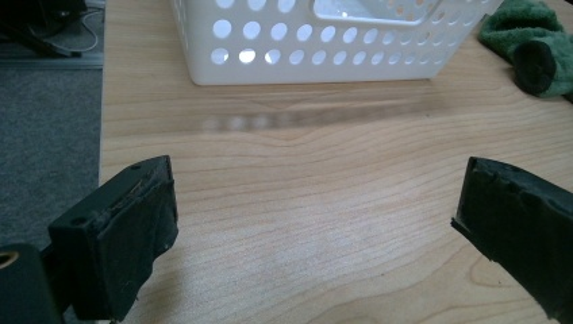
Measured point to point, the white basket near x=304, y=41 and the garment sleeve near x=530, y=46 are 243 mm apart.
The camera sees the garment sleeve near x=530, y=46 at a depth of 269 mm.
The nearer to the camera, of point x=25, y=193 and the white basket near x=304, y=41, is the white basket near x=304, y=41.
